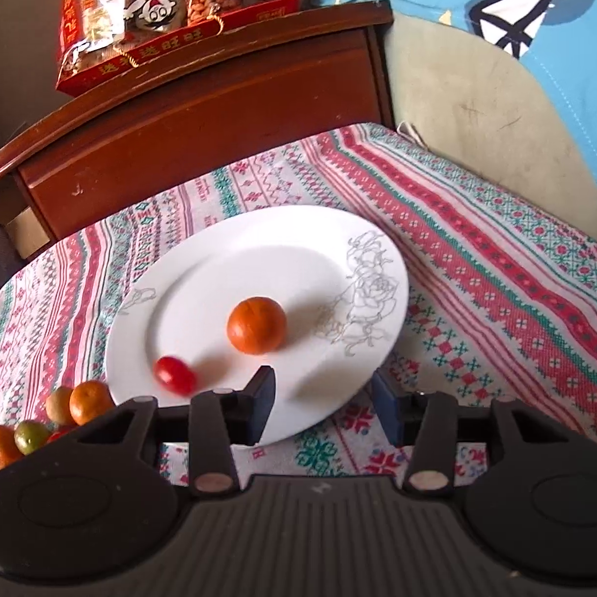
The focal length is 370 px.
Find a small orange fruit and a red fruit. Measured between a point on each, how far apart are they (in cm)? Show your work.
Small orange fruit: at (258, 321), depth ≈ 19.5 cm
Red fruit: at (171, 371), depth ≈ 18.5 cm
Difference in the image plane ≈ 5.6 cm
Depth difference = 19.5 - 18.5 = 1.0 cm
Total distance = √(difference in the image plane² + depth difference²) = √(5.6² + 1.0²) = 5.7 cm
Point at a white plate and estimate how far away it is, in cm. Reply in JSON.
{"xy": [338, 276], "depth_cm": 23.8}
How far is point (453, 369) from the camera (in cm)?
17.4
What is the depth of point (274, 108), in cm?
36.8
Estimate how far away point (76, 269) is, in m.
0.341
